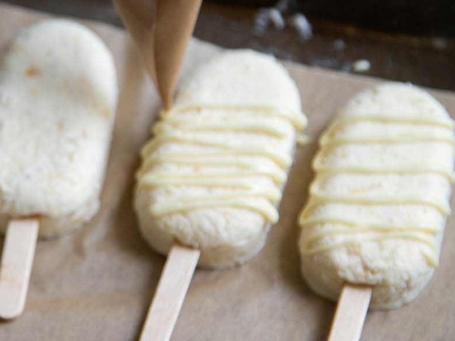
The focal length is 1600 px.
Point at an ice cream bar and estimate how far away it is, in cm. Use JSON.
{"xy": [379, 194], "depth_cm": 48.2}
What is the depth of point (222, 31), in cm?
54.0
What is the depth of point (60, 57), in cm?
51.3
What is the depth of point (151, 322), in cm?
48.0
